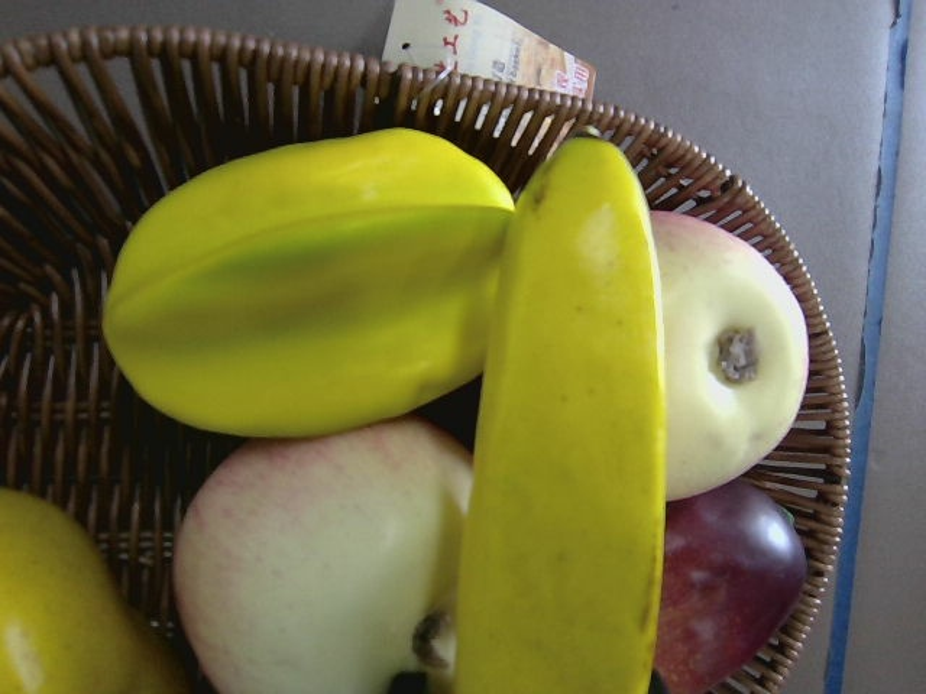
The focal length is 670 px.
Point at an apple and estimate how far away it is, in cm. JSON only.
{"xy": [734, 324], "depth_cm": 16.2}
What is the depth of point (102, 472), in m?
0.185
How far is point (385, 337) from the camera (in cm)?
14.2
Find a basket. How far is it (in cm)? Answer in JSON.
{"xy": [113, 114], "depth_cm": 15.8}
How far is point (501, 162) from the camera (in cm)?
19.3
